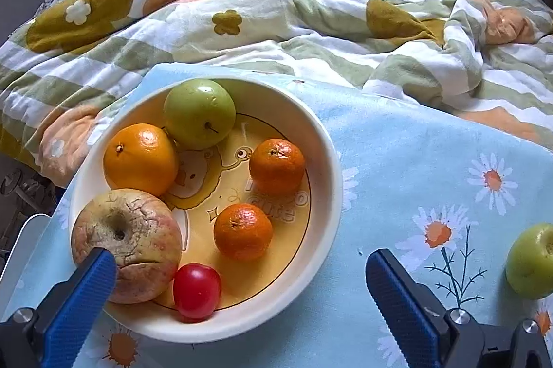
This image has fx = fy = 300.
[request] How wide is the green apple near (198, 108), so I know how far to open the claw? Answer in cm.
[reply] It's about 5.3 centimeters across.
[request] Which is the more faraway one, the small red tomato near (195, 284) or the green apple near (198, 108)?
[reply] The green apple is more distant.
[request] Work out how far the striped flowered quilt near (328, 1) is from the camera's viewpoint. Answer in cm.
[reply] Approximately 55.1 centimeters.
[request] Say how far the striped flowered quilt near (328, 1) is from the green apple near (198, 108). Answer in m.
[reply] Estimated: 0.517 meters.
